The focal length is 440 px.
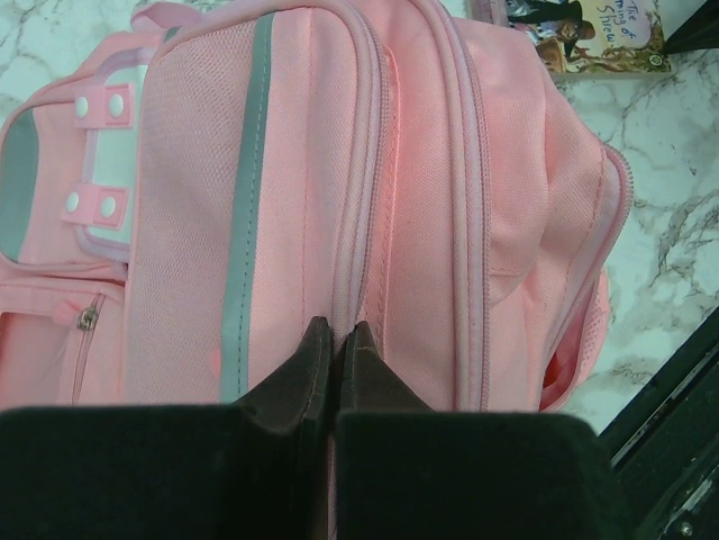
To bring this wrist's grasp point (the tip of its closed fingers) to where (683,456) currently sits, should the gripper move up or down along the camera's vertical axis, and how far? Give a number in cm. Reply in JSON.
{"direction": "down", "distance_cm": 14.8}

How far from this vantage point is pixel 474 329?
5.76 inches

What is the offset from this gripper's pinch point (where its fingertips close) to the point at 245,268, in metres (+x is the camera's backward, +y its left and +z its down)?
(-0.002, 0.034, -0.021)

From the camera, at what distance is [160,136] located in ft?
0.559

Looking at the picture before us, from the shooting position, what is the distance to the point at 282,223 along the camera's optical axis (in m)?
0.152

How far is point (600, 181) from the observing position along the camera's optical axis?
0.523 feet

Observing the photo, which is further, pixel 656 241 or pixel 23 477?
pixel 656 241

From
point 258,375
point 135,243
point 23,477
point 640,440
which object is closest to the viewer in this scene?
point 23,477

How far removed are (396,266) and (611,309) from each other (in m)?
0.346

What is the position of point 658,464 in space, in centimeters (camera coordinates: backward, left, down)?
(-40.1, -27.3, 17.4)

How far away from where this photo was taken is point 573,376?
0.769 ft

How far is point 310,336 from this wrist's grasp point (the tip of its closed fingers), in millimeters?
24

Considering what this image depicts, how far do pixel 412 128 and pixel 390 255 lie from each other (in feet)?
0.148

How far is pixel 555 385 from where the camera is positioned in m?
0.239

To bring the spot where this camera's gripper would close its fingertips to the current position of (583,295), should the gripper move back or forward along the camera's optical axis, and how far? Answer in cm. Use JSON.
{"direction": "forward", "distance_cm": 3.9}

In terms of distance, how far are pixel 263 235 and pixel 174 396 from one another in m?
0.072

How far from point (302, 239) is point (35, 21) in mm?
414

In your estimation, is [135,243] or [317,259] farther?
[135,243]

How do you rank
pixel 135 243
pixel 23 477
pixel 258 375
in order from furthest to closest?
pixel 135 243 → pixel 258 375 → pixel 23 477

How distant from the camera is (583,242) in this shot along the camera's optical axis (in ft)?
0.559

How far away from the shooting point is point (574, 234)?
16.8cm

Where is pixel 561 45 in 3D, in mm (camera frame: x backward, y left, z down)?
(-423, -193, -223)

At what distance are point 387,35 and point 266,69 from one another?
0.155ft

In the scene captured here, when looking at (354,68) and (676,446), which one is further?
(676,446)

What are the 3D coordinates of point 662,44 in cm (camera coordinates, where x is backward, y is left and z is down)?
(-43.4, -29.9, -23.0)

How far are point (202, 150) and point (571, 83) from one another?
40.1 centimetres

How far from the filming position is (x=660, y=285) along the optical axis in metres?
0.417
